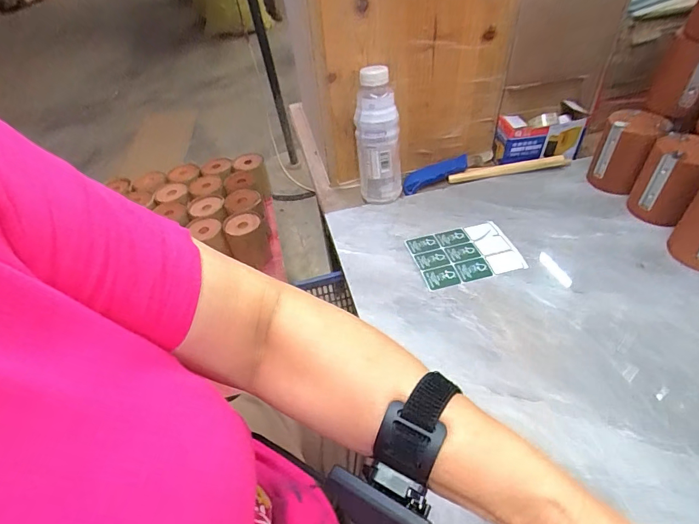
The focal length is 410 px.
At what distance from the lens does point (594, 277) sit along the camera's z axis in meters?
0.522

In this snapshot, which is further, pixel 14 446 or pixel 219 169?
pixel 219 169

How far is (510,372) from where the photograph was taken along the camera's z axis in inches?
17.12

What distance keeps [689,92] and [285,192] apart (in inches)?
60.63

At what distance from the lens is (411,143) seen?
0.692 metres

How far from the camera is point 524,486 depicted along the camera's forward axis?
0.212 meters

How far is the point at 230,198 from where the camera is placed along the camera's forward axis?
100.4 centimetres

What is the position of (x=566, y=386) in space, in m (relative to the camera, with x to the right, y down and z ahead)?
(0.223, 0.128, 0.419)

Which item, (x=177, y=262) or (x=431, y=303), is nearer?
(x=177, y=262)

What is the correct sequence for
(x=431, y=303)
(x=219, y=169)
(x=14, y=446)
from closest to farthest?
1. (x=14, y=446)
2. (x=431, y=303)
3. (x=219, y=169)

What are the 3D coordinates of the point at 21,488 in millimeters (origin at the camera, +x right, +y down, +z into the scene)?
(-105, 73, 131)

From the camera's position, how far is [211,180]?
1046 millimetres

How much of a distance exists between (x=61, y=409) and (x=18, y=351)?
26mm

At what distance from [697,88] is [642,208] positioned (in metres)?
0.171

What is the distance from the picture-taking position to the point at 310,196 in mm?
1883

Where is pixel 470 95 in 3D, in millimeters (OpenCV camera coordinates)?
(199, -275, 671)

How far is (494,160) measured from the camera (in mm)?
744

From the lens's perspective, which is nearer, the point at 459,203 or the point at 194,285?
the point at 194,285

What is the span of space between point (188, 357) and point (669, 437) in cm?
42.6

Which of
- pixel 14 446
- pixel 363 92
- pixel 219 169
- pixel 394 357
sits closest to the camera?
pixel 14 446

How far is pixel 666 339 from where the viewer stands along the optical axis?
1.479 ft

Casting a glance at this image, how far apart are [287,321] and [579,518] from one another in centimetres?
18.8

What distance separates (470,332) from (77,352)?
0.402 m
